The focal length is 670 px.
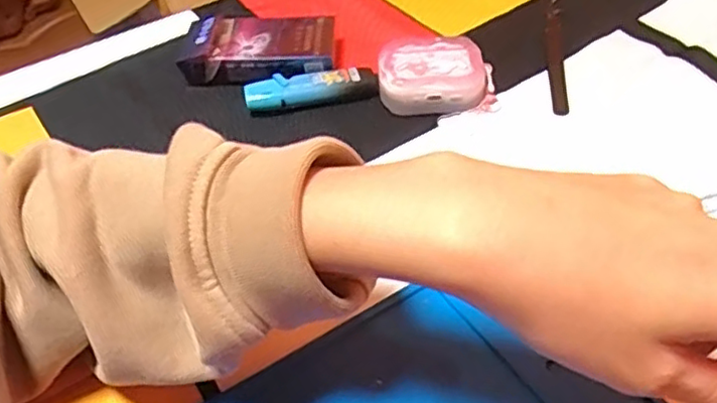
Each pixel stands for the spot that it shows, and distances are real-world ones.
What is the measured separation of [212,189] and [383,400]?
0.397ft

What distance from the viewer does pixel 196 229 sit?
22.6cm

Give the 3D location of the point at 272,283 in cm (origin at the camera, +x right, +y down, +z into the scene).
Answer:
(-2.9, 2.7, 22.4)

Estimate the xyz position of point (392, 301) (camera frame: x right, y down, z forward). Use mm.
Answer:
(16, 48, 322)

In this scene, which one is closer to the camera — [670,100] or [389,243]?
[389,243]

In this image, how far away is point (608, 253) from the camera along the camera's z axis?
0.201 metres

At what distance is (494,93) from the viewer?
424 millimetres

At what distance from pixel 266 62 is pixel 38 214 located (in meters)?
0.208

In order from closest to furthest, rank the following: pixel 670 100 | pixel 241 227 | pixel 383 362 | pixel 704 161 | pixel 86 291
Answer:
1. pixel 241 227
2. pixel 86 291
3. pixel 383 362
4. pixel 704 161
5. pixel 670 100

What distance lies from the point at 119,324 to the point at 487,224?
14.6 cm

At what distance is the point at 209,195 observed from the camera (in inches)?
9.01

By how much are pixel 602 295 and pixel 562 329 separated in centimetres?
1.6

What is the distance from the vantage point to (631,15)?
0.483 meters

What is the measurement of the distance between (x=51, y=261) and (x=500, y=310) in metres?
0.164

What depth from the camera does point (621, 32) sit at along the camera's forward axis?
468mm

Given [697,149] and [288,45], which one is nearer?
[697,149]

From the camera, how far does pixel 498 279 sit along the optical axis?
0.197 m

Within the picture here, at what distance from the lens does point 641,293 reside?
0.656 ft

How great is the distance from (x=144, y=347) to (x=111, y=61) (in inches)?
11.76

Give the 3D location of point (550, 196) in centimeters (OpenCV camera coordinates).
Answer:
(5.9, -0.1, 20.8)

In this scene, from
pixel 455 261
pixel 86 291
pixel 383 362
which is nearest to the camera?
pixel 455 261

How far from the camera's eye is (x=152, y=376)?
0.263 metres

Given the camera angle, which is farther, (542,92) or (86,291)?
(542,92)
